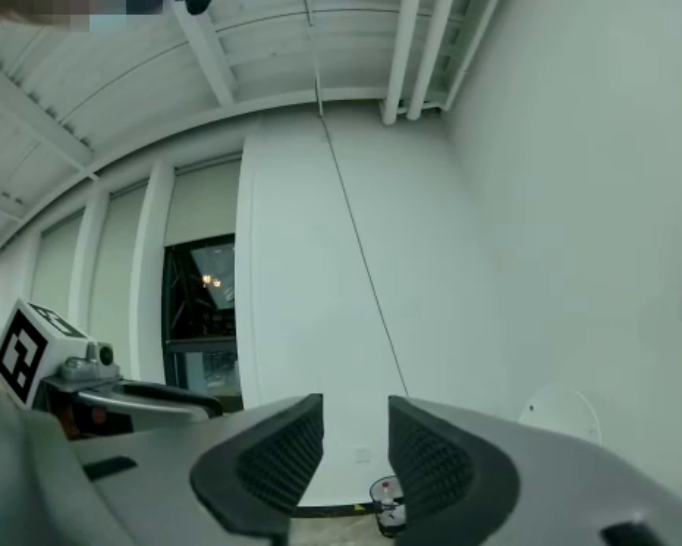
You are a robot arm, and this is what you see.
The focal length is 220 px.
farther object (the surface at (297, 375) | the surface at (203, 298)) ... surface at (203, 298)
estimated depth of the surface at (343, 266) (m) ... 1.3
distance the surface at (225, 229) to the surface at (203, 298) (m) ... 0.6
